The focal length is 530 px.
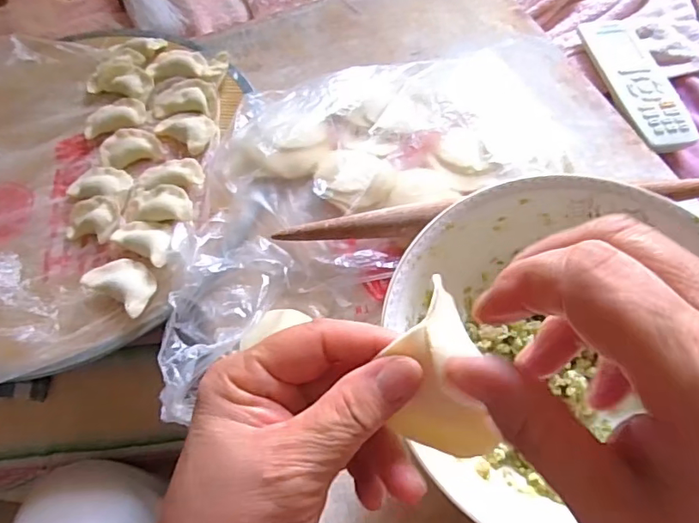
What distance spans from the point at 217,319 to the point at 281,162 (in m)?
0.143

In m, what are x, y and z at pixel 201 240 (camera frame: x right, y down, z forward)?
(-0.106, -0.015, 0.377)

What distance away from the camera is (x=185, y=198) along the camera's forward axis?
1.402ft

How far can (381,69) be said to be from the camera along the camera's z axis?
467 millimetres

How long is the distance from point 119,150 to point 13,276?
132 millimetres

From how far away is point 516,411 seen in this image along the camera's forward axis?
0.143 metres

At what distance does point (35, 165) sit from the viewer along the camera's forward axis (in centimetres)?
47.1

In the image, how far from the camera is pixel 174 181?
0.434m

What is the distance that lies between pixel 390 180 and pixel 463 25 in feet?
0.739

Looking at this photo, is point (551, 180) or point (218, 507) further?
point (551, 180)

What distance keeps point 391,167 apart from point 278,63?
18.3 centimetres

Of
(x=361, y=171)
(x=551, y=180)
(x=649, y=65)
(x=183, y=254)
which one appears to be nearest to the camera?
(x=551, y=180)

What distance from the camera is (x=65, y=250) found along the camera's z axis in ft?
1.401

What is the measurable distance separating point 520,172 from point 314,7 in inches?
11.92

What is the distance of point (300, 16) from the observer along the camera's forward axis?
0.549m

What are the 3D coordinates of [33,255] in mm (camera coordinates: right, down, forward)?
(-252, -5, 423)

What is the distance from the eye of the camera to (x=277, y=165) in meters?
0.433

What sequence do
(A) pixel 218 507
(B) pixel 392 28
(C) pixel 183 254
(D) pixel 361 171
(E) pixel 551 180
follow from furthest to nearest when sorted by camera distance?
(B) pixel 392 28
(D) pixel 361 171
(C) pixel 183 254
(E) pixel 551 180
(A) pixel 218 507

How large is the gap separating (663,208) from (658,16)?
0.327m

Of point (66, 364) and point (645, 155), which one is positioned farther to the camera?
point (645, 155)

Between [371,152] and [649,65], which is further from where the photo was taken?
[649,65]

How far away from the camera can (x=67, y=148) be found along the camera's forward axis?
47.4 cm

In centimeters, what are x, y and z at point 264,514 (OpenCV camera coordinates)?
(-2.7, 8.0, 16.7)
